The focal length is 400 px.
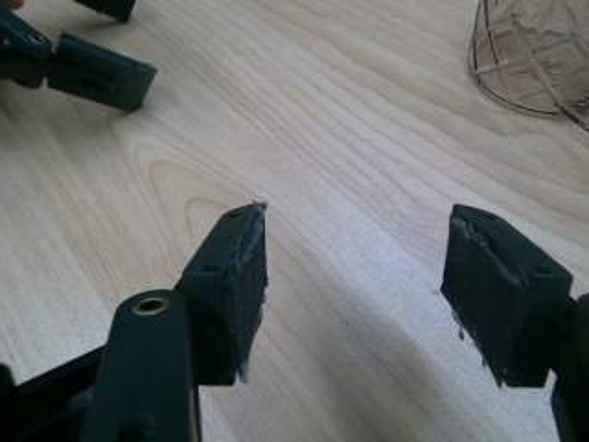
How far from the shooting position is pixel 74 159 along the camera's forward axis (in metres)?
0.186

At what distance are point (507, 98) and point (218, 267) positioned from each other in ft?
0.525

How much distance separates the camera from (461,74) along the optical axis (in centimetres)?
18.9

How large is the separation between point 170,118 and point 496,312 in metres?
0.167

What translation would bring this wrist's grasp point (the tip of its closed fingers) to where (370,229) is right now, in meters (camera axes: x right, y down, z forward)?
(0.011, -0.003, 0.036)

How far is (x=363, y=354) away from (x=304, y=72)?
0.142 metres

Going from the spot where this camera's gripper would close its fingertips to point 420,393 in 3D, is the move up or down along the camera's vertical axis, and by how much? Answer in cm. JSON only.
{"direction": "down", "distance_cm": 4.4}

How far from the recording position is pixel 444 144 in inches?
6.52

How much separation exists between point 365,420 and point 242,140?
12.3 centimetres

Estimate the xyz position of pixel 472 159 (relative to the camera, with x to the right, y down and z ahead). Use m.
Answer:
(0.073, -0.025, 0.159)

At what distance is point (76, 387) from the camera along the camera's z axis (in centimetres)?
6.8

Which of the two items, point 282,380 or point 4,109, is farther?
point 4,109

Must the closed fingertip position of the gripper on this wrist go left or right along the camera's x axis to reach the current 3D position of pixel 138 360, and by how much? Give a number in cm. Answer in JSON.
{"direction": "left", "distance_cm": 3.9}

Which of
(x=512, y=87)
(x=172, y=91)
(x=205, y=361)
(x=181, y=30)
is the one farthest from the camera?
(x=181, y=30)

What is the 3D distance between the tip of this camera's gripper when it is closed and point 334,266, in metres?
0.031

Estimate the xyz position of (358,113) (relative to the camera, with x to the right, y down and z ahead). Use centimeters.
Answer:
(2.9, -4.9, 18.2)

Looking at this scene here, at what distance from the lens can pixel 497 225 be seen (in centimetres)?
8.7

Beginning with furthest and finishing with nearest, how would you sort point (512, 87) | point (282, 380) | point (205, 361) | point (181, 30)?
point (181, 30) → point (512, 87) → point (282, 380) → point (205, 361)

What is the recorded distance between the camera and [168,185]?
0.171 metres

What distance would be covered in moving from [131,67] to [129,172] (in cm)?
4.6

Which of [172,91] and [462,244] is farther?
[172,91]

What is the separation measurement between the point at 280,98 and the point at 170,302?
14.4 centimetres

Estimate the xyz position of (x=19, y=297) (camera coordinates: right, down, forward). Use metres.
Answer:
(-0.098, 0.027, 0.150)

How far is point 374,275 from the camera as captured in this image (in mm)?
137

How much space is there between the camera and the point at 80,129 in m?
0.198

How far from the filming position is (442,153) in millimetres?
163

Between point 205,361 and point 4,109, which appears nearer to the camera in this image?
point 205,361
